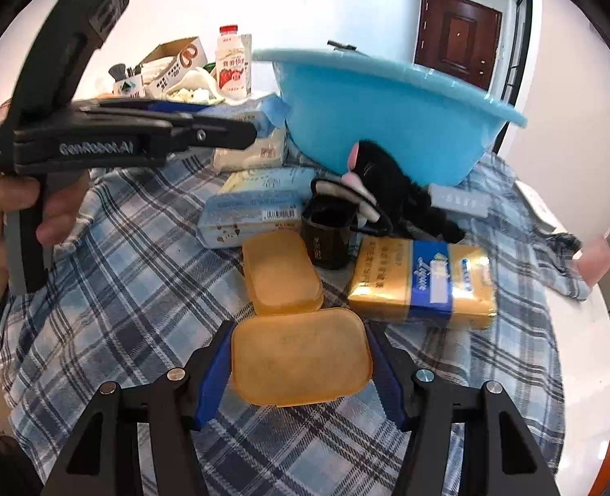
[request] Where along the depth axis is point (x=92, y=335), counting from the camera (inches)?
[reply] 4.7
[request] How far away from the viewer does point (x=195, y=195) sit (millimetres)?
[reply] 223
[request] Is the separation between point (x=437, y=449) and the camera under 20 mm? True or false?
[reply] false
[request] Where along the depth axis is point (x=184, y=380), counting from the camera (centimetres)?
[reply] 6.6
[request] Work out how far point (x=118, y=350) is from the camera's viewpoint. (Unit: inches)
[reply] 4.5
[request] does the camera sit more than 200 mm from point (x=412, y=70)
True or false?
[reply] false
